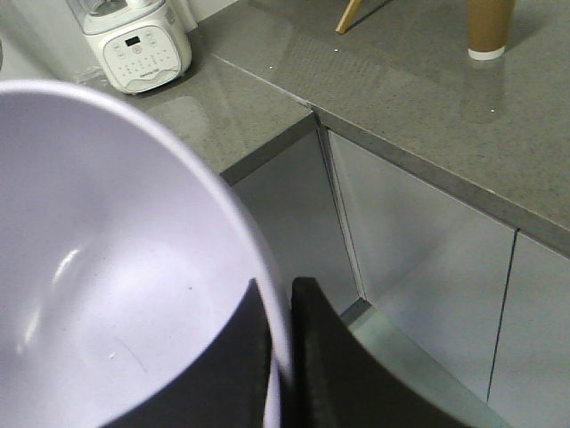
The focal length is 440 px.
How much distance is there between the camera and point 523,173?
22.71 inches

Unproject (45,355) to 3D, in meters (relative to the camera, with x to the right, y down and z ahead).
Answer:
(-0.086, 0.056, 0.162)

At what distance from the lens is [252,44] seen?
1.09 metres

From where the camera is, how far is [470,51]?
672 millimetres

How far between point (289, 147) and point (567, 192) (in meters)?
0.45

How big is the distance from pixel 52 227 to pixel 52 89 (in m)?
0.06

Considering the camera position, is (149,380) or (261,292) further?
(149,380)

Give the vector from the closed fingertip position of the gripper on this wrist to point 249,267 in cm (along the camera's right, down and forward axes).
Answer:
(-1.1, -0.9, 2.0)

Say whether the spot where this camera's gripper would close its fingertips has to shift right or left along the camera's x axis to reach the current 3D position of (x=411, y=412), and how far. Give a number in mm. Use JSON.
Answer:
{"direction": "right", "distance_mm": 18}

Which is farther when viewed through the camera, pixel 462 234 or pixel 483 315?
pixel 483 315

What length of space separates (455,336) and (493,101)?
496 mm

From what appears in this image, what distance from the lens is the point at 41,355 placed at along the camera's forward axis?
16.1 cm

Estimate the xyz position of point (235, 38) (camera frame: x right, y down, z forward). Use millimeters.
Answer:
(-124, -418, 1147)

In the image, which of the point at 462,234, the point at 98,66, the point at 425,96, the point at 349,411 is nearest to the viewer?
the point at 349,411

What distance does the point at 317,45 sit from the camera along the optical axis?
99.4 cm

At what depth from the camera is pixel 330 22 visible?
1.05 metres

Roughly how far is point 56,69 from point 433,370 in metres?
1.26

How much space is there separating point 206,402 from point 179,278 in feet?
0.33

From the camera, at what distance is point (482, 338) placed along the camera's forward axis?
0.84 metres

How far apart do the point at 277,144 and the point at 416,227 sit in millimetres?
286

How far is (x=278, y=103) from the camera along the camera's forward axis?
0.87m

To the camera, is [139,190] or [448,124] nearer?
[139,190]

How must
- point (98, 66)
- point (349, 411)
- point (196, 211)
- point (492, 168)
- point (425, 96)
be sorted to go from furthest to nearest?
point (98, 66)
point (425, 96)
point (492, 168)
point (196, 211)
point (349, 411)

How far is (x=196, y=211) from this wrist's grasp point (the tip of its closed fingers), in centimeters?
4.7

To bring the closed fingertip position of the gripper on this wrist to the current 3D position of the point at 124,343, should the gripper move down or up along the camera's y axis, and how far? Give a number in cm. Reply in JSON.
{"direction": "down", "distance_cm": 2.2}

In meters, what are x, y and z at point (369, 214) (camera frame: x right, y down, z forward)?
(0.176, 0.028, 0.908)

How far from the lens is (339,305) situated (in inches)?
48.47
